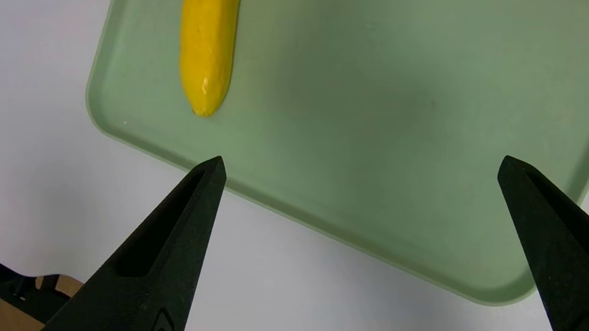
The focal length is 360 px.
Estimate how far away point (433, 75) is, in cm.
24.9
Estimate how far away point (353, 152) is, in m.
0.264
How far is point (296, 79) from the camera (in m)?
0.272
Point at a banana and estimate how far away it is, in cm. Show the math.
Location: (207, 42)
Opposite edges: (180, 43), (234, 51)
Span in the image = √((234 − 180)² + (51 − 43)²) = 55 px
True span ≈ 3.8 cm
Distance = focal length × true span / span in the image = 360 × 3.8 / 55 = 24.9 cm
